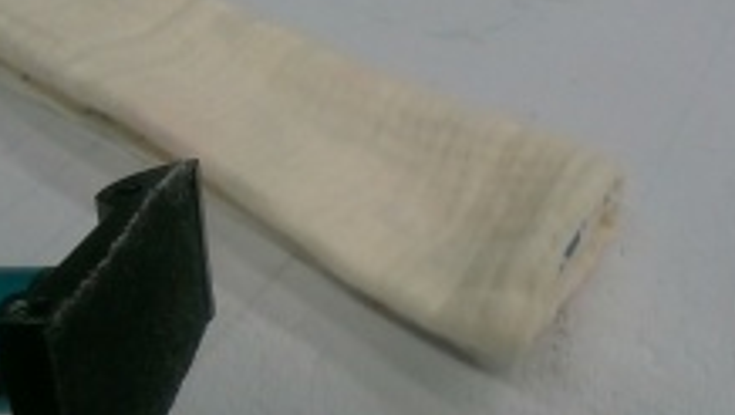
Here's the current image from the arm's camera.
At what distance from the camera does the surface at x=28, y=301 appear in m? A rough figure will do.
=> ~0.07 metres
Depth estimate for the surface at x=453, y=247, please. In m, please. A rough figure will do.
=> ~0.19 metres
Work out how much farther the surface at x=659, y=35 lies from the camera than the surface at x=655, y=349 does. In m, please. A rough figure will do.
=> ~0.09 metres
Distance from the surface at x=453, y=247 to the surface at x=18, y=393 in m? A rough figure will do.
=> ~0.13 metres
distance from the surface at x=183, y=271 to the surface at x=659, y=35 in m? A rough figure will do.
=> ~0.24 metres
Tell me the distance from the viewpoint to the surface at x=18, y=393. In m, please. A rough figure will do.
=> ~0.06 metres
